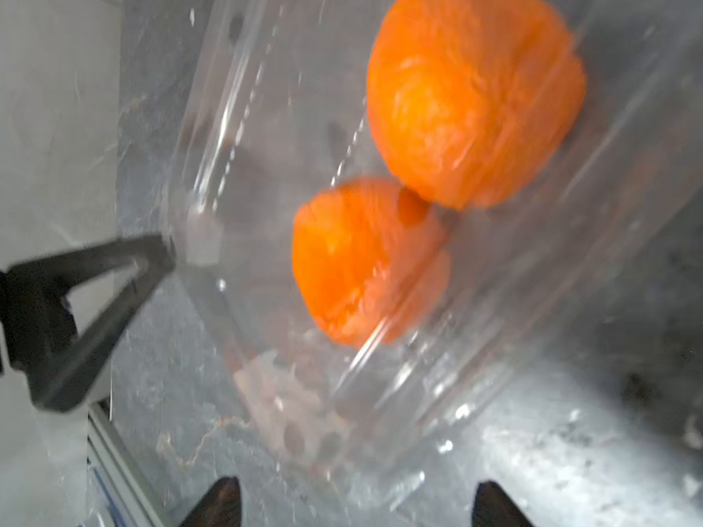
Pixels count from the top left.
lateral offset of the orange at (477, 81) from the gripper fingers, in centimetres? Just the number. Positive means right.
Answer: 2.8
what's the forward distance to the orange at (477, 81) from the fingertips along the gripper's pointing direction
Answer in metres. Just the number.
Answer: 0.046
